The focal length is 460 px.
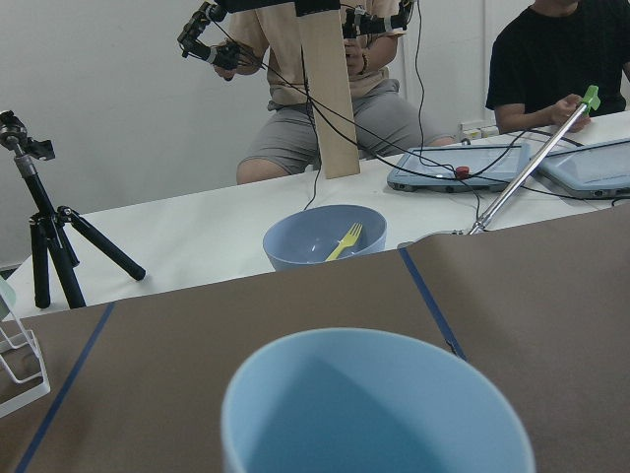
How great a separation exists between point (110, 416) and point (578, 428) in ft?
1.33

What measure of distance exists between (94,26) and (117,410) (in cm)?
214.4

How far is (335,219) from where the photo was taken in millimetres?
791

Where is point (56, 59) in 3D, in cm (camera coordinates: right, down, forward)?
(-119.9, -83.0, 211.1)

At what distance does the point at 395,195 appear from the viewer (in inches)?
40.30

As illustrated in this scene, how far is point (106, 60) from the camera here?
214.1 centimetres

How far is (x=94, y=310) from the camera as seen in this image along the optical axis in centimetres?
60.7

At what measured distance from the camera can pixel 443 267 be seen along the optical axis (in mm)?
557

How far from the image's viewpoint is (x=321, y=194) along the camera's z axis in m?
1.10

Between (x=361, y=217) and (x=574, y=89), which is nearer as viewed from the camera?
(x=361, y=217)

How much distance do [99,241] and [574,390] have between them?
29.06 inches

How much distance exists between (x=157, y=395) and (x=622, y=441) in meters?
0.40

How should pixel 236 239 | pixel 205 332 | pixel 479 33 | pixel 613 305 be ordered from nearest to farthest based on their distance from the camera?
1. pixel 613 305
2. pixel 205 332
3. pixel 236 239
4. pixel 479 33

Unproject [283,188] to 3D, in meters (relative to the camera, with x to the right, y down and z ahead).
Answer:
(-0.084, -0.130, 1.179)

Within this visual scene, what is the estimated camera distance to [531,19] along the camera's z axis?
1.49 m

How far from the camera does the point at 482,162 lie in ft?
3.38

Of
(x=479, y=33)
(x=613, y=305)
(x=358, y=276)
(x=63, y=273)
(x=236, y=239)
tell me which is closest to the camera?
(x=613, y=305)

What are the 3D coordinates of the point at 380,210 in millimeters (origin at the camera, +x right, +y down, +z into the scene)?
(138, -61, 971)

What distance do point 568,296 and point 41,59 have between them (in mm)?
2401

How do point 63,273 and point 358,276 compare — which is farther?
point 63,273

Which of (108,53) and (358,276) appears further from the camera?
(108,53)

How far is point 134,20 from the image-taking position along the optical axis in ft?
6.83

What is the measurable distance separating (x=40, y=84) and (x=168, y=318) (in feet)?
6.91
